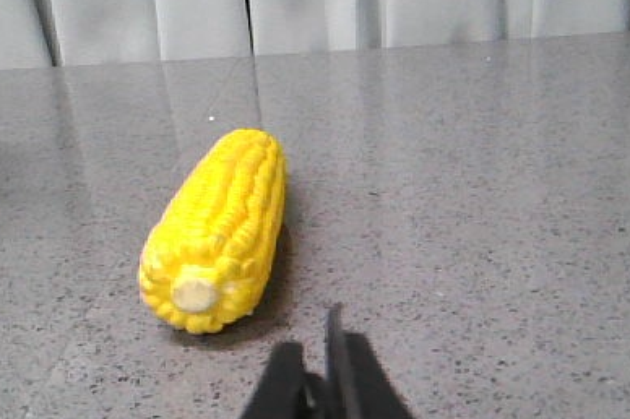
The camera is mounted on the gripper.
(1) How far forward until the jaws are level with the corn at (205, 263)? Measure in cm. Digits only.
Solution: 16.9
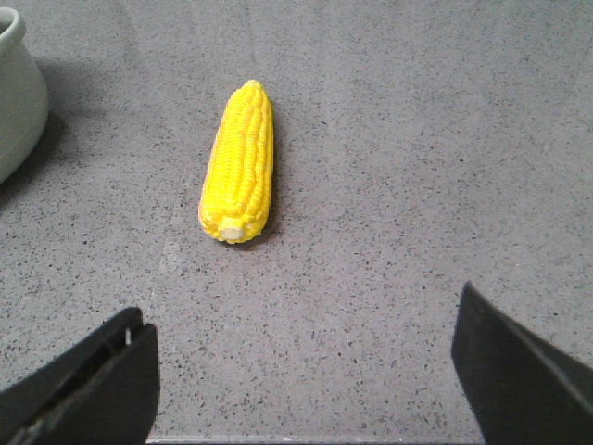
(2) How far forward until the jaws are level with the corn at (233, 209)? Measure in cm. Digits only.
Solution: 19.3
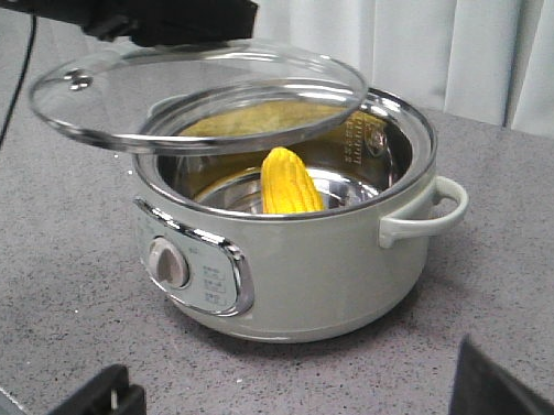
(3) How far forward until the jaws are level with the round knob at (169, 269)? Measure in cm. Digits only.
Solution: 26.6
